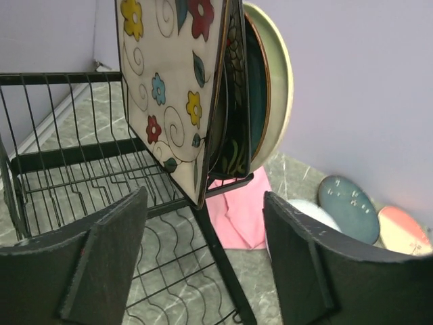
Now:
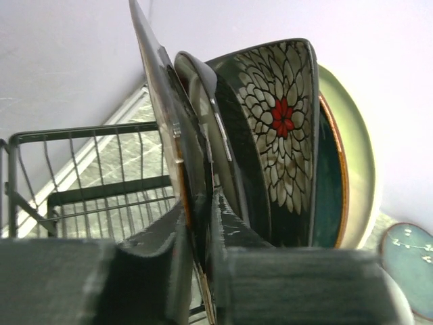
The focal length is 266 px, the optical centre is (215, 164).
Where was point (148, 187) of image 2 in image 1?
[109, 155]
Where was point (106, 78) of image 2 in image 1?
[58, 57]
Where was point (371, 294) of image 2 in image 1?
on the gripper
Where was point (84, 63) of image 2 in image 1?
[38, 36]
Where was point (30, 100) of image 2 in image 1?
out of view
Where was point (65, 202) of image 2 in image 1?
[27, 170]
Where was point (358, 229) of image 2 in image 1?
[281, 115]
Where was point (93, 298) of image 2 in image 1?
on the gripper
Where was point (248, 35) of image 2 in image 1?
hidden
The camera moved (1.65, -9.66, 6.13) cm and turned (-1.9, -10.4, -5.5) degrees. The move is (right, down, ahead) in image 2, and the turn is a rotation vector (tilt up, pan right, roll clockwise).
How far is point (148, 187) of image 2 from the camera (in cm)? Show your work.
Same point in image 1: (109, 155)
Lens distortion: small
Without the rotation = (109, 155) rotated by (1.9, 10.4, 5.5) degrees = (163, 139)
Parallax in y = 139 - 187 = -48 px
Pixels from centre = 139 - 164 = -25 px
Depth = (focal length · move down - pixels from centre · move ahead) / parallax = (266 · (-9.66) - (-25) · 6.13) / (-48) = (-2569.56 - (-153.25)) / (-48) = -2416.31 / (-48) = 50.3 cm
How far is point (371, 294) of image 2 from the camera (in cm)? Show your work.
Same point in image 1: it moves with the camera, so can't triangulate
Estimated depth ≈ 3.0 cm
